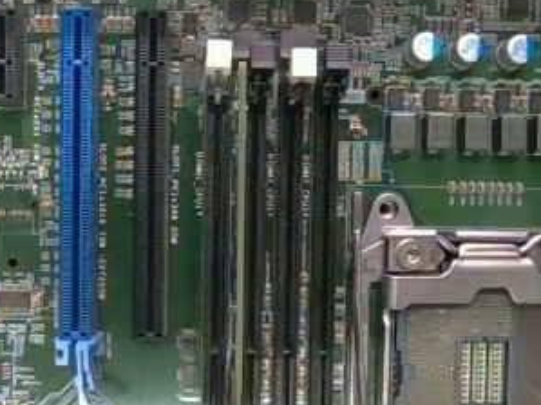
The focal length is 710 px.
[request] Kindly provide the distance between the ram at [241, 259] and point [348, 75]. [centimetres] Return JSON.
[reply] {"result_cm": 5.8}
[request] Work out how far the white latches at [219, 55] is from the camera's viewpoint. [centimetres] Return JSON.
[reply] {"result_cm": 18.5}
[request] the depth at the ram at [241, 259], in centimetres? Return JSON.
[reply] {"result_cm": 20.2}
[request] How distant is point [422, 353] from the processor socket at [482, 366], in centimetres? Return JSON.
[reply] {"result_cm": 1.8}
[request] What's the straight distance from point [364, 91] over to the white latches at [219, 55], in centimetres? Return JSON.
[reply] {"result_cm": 4.6}
